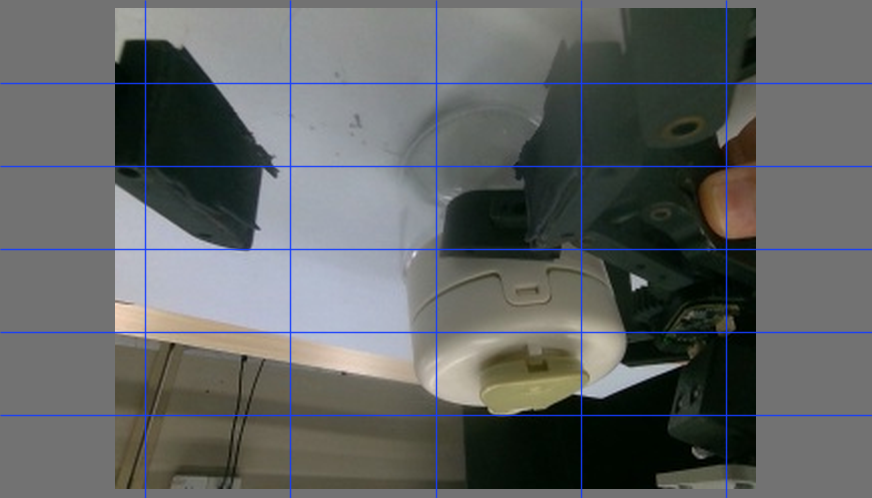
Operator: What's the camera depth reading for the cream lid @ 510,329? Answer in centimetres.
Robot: 13.4cm
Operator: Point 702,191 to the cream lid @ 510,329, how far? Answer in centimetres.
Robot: 6.7cm
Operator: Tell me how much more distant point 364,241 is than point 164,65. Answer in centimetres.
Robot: 20.0cm
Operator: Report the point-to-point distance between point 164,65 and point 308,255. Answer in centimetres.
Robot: 21.3cm
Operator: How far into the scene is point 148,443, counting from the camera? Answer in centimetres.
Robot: 115.7cm
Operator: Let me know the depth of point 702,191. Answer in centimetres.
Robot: 12.0cm
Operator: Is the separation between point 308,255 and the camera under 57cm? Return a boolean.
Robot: true
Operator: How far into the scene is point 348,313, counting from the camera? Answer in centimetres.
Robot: 34.3cm
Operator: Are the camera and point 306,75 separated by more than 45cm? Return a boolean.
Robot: false
